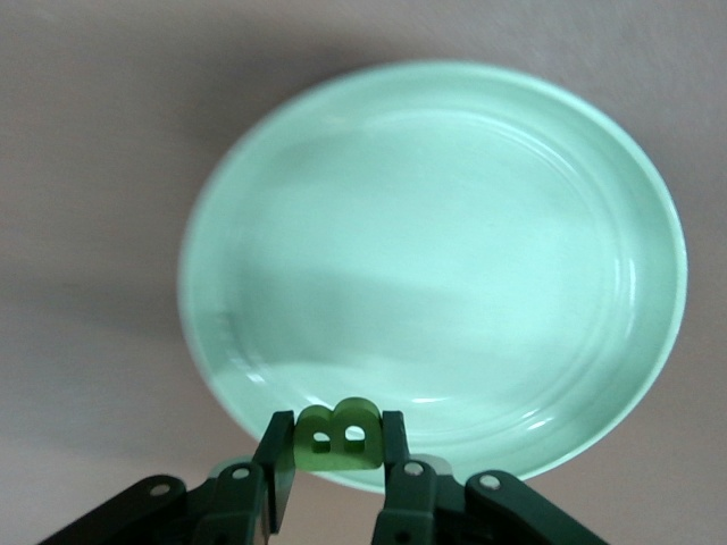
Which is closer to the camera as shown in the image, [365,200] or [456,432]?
[365,200]

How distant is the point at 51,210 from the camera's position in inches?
7.66

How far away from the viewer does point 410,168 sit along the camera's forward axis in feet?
0.565

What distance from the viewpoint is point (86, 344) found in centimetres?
22.6

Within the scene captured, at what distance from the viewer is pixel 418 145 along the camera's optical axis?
168mm

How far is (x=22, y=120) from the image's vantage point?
0.585ft

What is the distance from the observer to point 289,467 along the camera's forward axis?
0.145 metres

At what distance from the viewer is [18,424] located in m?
0.256

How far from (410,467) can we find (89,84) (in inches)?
7.17

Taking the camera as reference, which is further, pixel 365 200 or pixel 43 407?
pixel 43 407

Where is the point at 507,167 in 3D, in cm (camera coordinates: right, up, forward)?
(5.4, 4.1, 16.9)

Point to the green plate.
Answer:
(453,251)

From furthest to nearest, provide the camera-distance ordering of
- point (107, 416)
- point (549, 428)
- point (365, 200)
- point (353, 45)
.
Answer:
point (107, 416) → point (549, 428) → point (365, 200) → point (353, 45)

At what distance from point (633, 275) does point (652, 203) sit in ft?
0.115

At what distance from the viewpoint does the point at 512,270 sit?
18.8cm

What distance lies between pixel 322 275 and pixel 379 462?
0.272ft

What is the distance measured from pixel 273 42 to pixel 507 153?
3.78 inches

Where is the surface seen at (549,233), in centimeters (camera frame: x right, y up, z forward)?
(7.5, 1.7, 17.9)
